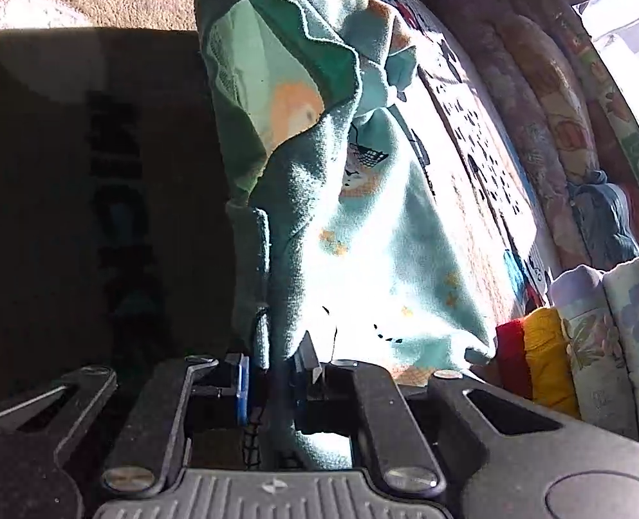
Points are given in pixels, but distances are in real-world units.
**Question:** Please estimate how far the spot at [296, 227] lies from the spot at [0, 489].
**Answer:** Looks like 0.091 metres.

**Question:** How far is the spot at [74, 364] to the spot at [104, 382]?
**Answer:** 0.096 metres or so.

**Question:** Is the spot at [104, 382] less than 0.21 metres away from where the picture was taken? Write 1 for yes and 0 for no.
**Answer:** 1

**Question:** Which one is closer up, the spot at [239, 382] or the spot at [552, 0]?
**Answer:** The nearer one is the spot at [239, 382].

